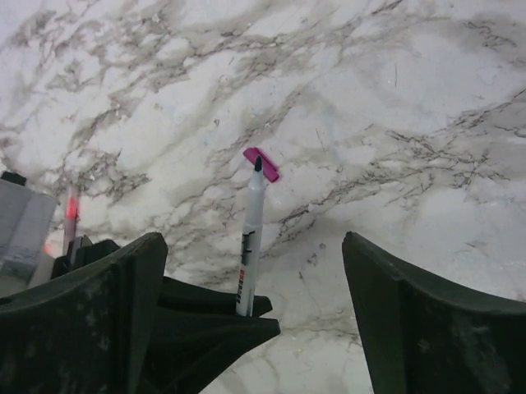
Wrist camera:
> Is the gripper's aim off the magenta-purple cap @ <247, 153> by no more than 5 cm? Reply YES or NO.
NO.
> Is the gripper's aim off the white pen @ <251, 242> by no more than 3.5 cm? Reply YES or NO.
YES.
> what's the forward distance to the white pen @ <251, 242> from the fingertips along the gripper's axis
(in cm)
0.9
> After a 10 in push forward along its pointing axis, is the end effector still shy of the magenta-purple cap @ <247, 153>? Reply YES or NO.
NO.
